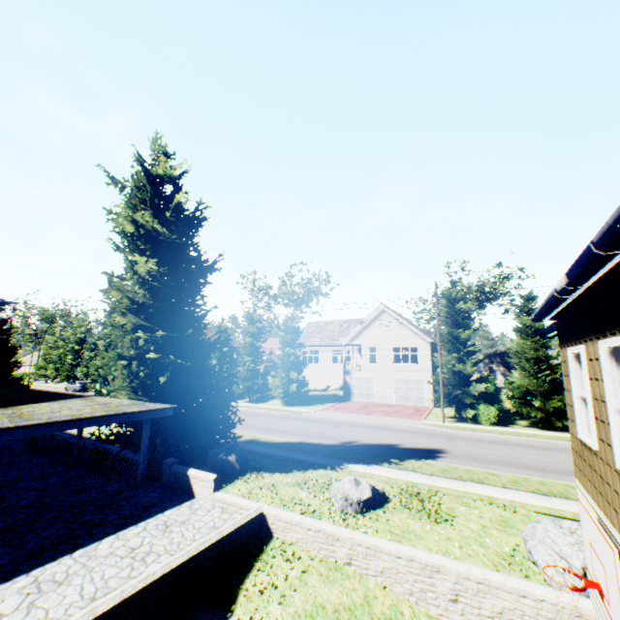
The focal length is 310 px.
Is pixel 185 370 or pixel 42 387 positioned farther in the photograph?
pixel 42 387

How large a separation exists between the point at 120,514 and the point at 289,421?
16.6 metres

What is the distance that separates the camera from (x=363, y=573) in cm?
786

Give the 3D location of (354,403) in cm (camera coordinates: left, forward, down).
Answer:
(-499, 3509, 1058)

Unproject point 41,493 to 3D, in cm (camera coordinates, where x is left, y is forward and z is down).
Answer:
(969, 1117, 662)

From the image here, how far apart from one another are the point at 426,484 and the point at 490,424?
1602cm

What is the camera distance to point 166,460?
39.2 ft

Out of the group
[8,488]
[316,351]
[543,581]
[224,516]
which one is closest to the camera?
[543,581]

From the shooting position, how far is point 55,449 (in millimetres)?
15578

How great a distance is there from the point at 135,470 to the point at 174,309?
658cm

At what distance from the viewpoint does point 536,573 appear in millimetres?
7926

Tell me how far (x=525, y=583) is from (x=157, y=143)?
62.1 feet

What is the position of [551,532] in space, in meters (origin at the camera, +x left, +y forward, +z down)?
(-6.27, 8.05, 5.77)

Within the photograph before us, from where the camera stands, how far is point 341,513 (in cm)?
1021

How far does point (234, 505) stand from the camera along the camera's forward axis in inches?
399

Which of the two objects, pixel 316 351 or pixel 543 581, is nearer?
pixel 543 581

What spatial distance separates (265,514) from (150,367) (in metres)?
7.65

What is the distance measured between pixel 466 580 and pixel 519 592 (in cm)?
99

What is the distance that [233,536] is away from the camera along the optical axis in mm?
8461

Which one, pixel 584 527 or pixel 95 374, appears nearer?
pixel 584 527

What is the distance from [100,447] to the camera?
13.6 m

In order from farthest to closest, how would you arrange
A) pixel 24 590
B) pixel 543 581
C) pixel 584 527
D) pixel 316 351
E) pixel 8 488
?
pixel 316 351 > pixel 8 488 > pixel 543 581 > pixel 24 590 > pixel 584 527

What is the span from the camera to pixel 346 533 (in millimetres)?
8250
